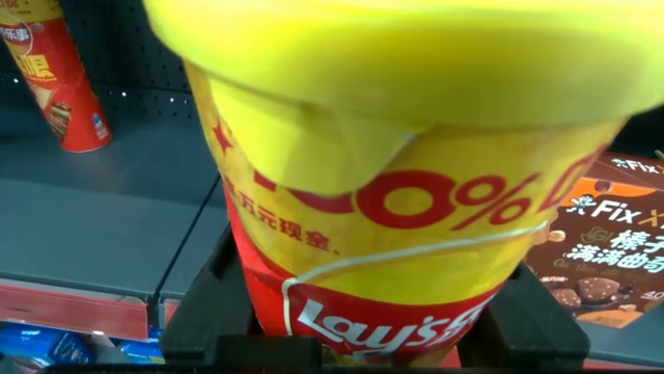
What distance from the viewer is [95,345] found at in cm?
61.3

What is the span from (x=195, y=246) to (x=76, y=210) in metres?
0.149

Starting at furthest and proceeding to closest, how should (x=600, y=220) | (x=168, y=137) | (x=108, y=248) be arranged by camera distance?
1. (x=168, y=137)
2. (x=108, y=248)
3. (x=600, y=220)

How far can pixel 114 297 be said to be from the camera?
297 millimetres

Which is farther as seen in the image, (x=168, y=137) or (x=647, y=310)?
(x=168, y=137)

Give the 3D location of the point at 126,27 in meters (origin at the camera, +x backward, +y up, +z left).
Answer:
(-0.409, 0.191, 0.255)

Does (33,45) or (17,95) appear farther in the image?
(17,95)

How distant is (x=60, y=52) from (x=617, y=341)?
2.042 feet

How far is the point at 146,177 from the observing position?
40.5cm

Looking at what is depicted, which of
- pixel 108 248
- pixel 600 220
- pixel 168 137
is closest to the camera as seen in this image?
pixel 600 220

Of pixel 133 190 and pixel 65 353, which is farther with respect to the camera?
pixel 65 353

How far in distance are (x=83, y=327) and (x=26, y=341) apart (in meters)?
0.347

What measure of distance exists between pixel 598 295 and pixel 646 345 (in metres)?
0.074

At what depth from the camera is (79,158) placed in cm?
42.2

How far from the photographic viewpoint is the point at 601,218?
0.227m

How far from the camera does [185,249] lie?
335mm

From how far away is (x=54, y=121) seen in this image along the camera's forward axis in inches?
15.82

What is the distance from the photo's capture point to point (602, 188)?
212 mm

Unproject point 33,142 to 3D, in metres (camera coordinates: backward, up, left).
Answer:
(-0.438, 0.054, 0.396)

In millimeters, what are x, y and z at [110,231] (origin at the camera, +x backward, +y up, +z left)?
(-346, -49, 232)

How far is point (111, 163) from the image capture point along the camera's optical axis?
1.373ft

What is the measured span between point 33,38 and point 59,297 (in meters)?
0.265
